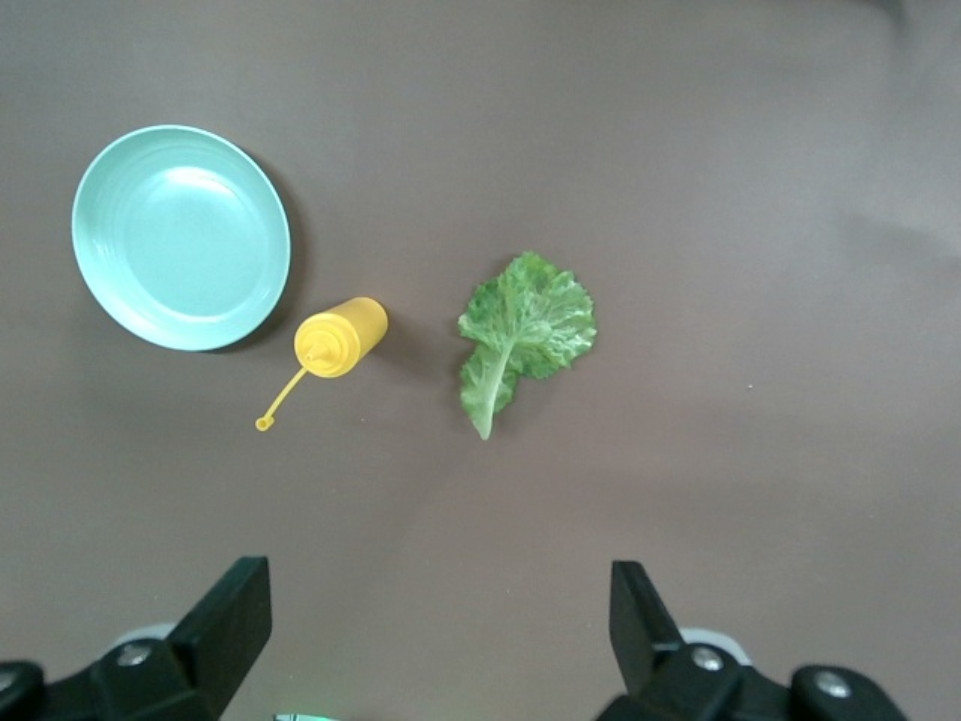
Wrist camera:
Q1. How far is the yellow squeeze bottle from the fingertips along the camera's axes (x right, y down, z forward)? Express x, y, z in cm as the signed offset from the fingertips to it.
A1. (-9.0, -7.7, 25.0)

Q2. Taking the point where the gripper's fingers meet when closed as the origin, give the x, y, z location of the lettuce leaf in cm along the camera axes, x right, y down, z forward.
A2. (4.8, -8.5, 37.1)

